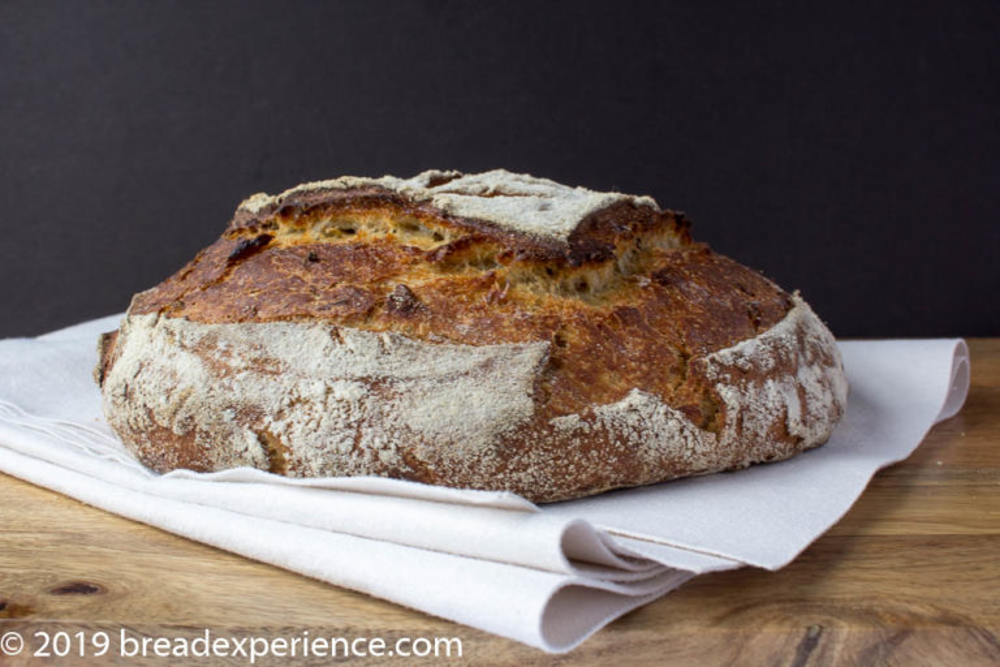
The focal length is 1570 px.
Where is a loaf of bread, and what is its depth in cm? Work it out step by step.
Position in the image: (470, 341)
Opposite edges: (106, 336), (835, 352)
Span in pixels = sqrt((835 - 106)^2 + (352 - 336)^2) = 729 px
Physical span ≈ 25.5 cm
Distance = focal length * physical span / span in pixels = 1570 * 25.5 / 729 = 54.9 cm
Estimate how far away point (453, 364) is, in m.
0.523
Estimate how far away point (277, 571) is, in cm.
49.3
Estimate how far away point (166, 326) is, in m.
0.569
